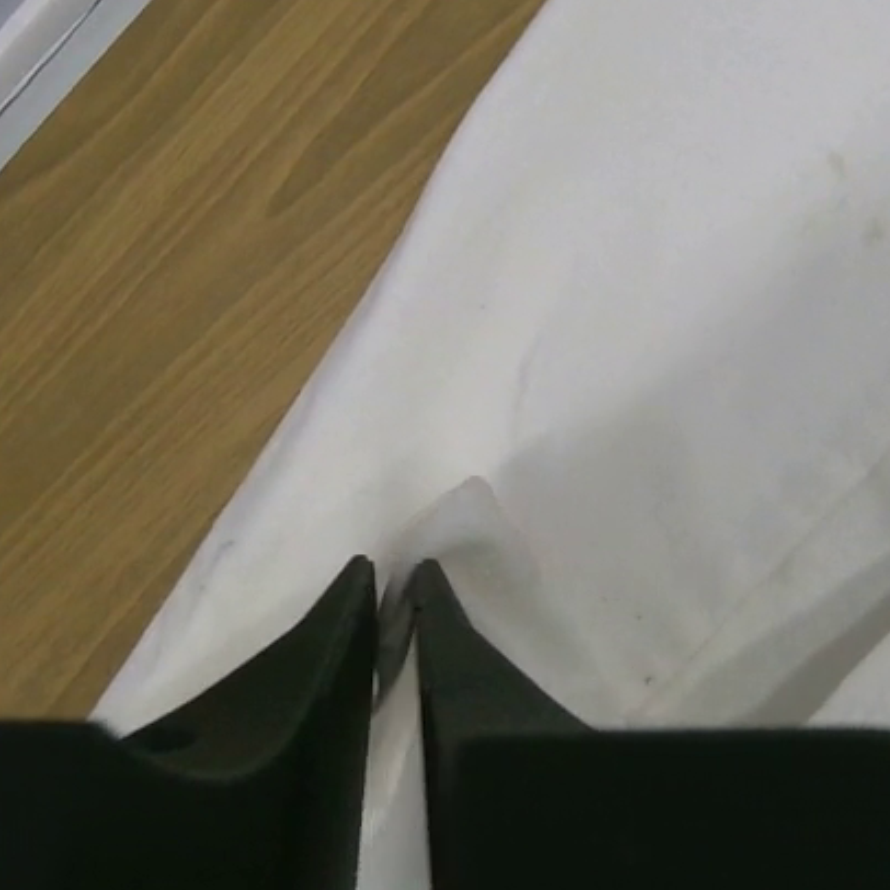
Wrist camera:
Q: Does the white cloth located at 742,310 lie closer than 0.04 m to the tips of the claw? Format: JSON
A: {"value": false}
